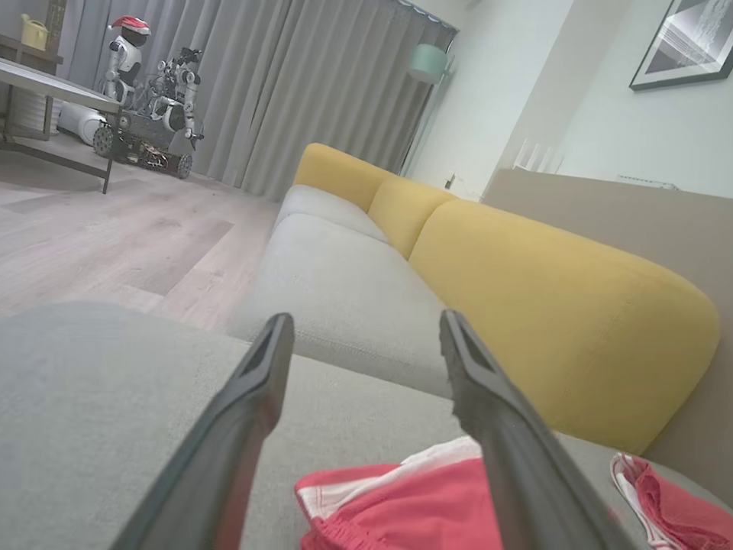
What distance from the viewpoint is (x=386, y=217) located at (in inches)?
91.31

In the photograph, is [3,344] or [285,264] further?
[285,264]

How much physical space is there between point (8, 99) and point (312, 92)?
2.250m

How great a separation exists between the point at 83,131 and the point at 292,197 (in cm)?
191.8

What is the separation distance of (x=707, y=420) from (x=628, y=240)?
524mm

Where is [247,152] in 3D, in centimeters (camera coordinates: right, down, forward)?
(-114.1, -117.2, 360.0)

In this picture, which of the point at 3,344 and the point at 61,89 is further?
the point at 61,89

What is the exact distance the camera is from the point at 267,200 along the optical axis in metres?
3.661

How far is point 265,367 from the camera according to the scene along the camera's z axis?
0.274 feet

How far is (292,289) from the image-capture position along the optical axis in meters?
0.748

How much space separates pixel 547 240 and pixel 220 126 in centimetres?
338.6

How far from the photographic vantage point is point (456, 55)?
331.3 cm

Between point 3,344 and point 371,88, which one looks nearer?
point 3,344

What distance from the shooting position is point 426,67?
3.083 meters

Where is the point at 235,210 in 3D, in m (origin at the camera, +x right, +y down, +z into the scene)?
(-0.956, -0.472, 2.741)

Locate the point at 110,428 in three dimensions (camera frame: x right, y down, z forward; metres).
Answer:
(-0.196, 0.118, 0.274)

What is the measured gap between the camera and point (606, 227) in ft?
3.788

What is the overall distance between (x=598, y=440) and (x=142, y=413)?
0.814 meters

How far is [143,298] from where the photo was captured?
3.813 ft

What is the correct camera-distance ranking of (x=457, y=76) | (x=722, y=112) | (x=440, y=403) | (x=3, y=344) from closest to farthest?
(x=3, y=344), (x=440, y=403), (x=722, y=112), (x=457, y=76)

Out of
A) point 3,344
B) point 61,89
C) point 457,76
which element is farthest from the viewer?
point 457,76

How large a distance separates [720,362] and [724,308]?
0.116 metres

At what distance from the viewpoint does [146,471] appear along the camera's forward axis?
0.252m
